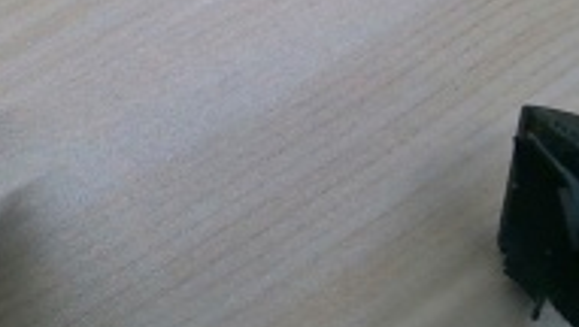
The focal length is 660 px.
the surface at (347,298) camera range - 9.9 cm
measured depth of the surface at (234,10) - 11.8 cm
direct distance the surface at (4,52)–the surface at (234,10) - 4.2 cm
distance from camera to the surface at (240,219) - 10.2 cm
